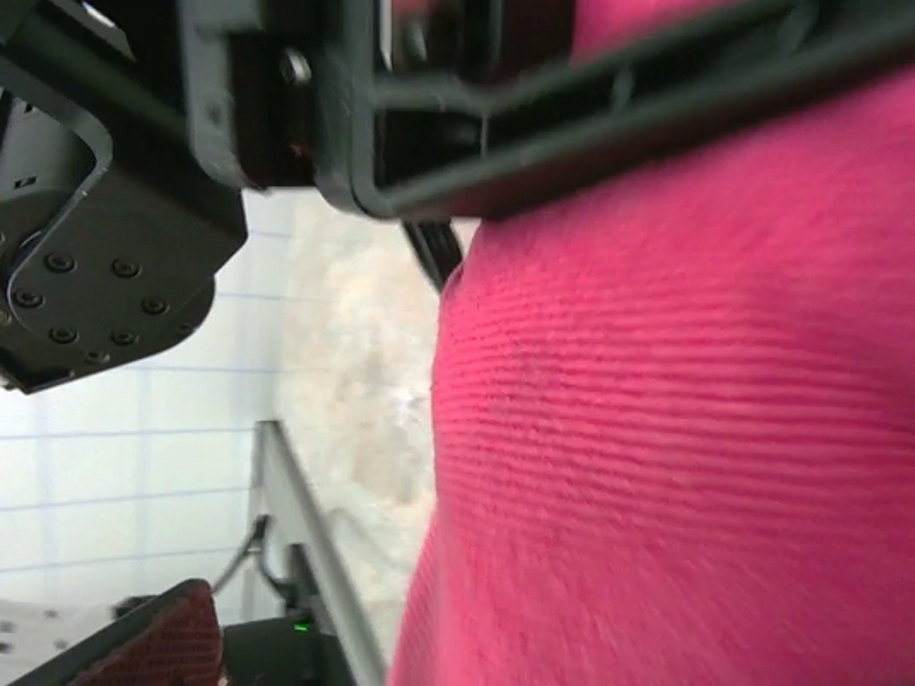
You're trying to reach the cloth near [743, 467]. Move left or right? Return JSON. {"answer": "right"}
